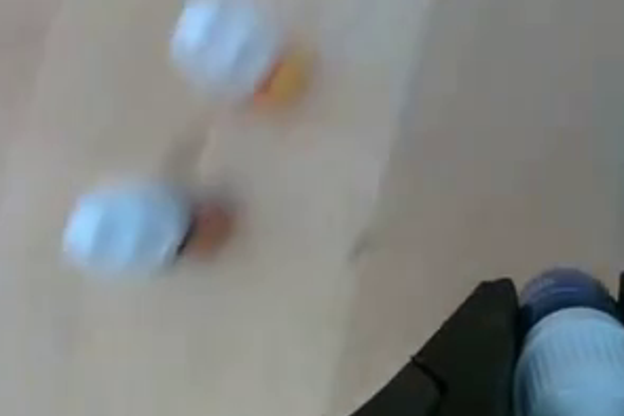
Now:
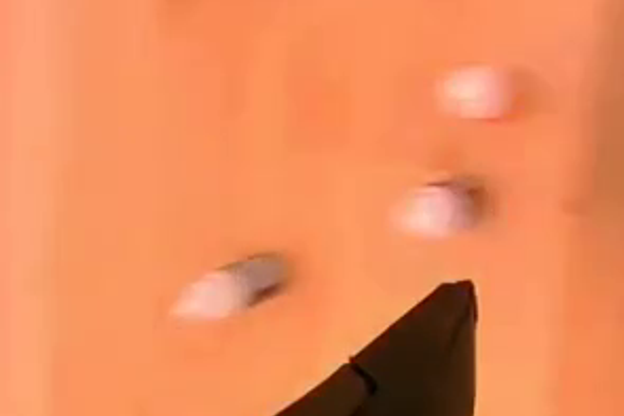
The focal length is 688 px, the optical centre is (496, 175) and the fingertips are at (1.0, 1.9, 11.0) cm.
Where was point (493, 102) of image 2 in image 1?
[256, 58]
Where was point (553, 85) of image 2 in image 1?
[354, 59]
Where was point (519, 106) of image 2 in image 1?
[296, 80]
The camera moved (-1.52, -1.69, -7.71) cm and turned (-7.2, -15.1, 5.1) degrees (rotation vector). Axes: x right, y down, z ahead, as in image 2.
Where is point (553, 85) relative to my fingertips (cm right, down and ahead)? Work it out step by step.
Same point in image 1: (354, 59)
Lens distortion: small
With the camera's turn undone = (354, 59) rotated by (7.2, 15.1, -5.1) degrees = (522, -24)
Parallax in y = -24 - 85 = -109 px
Pixels from centre = -24 - 175 = -199 px
Depth = (focal length × move down - pixels from centre × move ahead) / parallax = (688 × (-1.69) - (-199) × (-7.71)) / (-109) = (-1162.72 - 1534.29) / (-109) = -2697.01 / (-109) = 24.7 cm
Right of the camera = (x - centre x) × depth / focal length = (553 - 496) × 24.7 / 688 = 2.0 cm
Down from the camera = (y - centre y) × depth / focal length = (85 - 175) × 24.7 / 688 = -3.2 cm
Offset = (right, down, depth) - fingertips = (2.0, -3.2, 24.7) - (1.0, 1.9, 11.0) = (1.0, -5.1, 13.7) cm
Between the fingers? no
